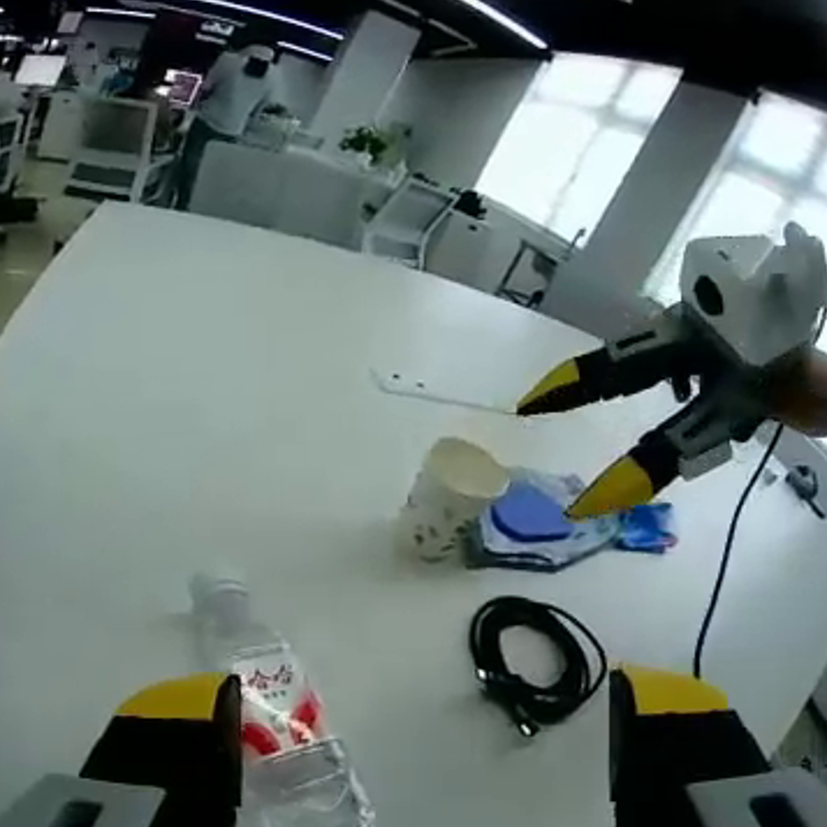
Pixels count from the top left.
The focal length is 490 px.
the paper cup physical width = 5 centimeters
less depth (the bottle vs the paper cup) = the bottle
